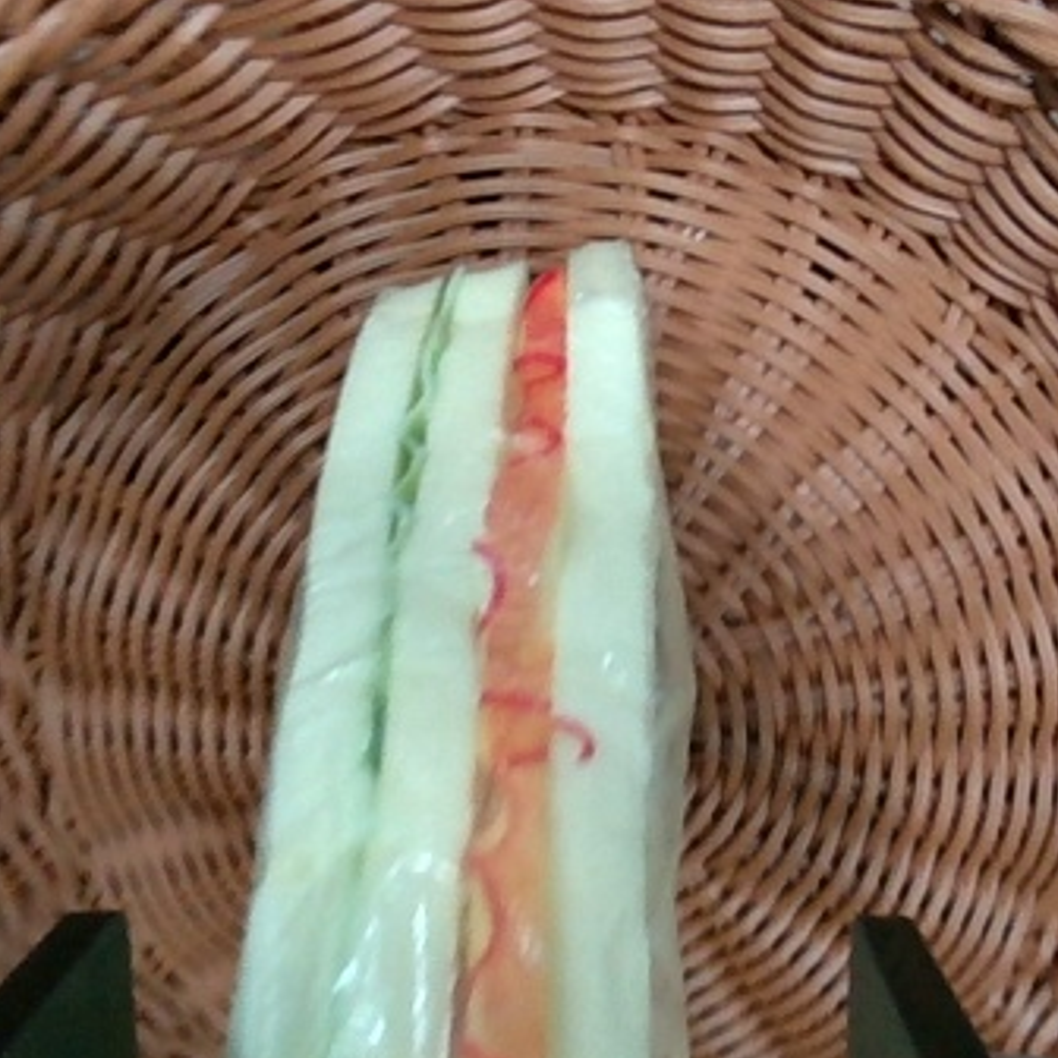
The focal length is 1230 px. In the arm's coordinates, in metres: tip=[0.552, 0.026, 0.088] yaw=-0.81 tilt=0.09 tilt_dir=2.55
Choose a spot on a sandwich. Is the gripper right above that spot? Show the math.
Sandwich: pixel (470, 779)
Spot straight below the gripper: (500, 933)
Offset right in the image: about -0.002 m
Offset up in the image: about 0.025 m
Image right, in the arm's axes = (cos(yaw), sin(yaw)) = (cos(-0.81), sin(-0.81)) = (0.689, -0.724)
Image up, in the arm's axes = (-sin(yaw), cos(yaw)) = (0.724, 0.689)
Move = offset right * image right + offset up * image up = -0.002 * (0.689, -0.724) + 0.025 * (0.724, 0.689) = (0.017, 0.019) m
New position = tip + move = (0.552, 0.026) + (0.017, 0.019) = (0.569, 0.045) m
Distance to move = sqrt(0.017^2 + 0.019^2) = 0.025 m
Lined up (within 0.02 m)? 0.025 >= 0.02, so no
